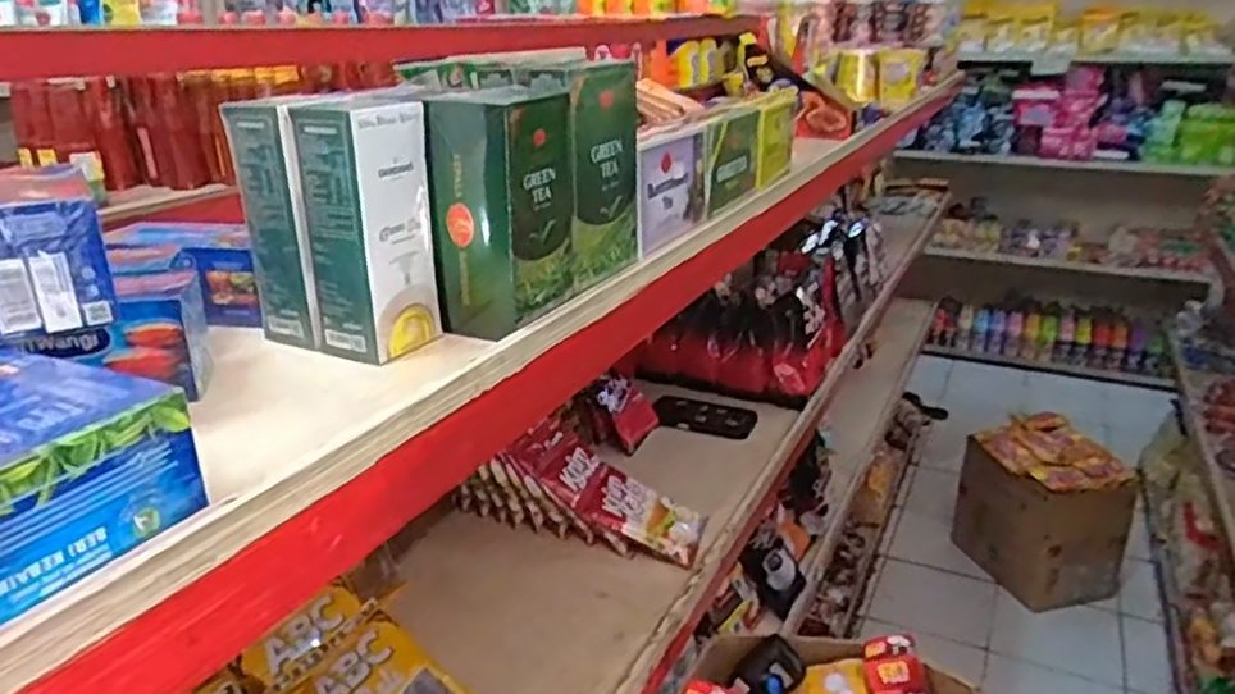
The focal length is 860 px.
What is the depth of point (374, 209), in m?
0.501
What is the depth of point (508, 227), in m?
0.532
